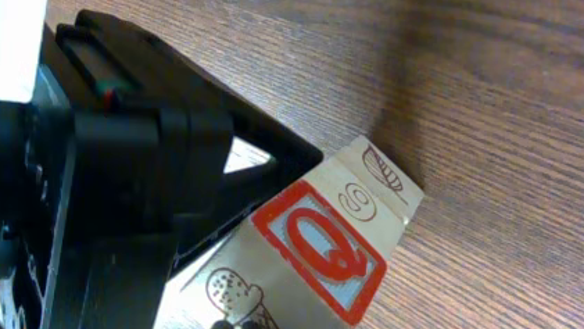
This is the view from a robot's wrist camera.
Query: From the camera's viewpoint, is the spot at (389, 82) closer in than the spot at (13, 146)? Return a boolean.
Result: False
Query: What's the distance to the spot at (548, 160) from the camera position (cm)?
Result: Approx. 14.6 cm.
Query: please estimate depth for the spot at (480, 193)
[cm]
Result: Approx. 15.6 cm.
Query: is the spot at (476, 18) further away than 7.3 cm from cam
Return a boolean.
Result: True
Query: the spot at (187, 53) vs the spot at (79, 29), which is further away
Result: The spot at (187, 53).
Query: distance the spot at (79, 29) and the spot at (389, 82)
[cm]
Result: Approx. 11.1 cm.
Query: What's the length of the vector from the spot at (13, 146) to the spot at (548, 160) (cm)?
Result: Approx. 14.5 cm.
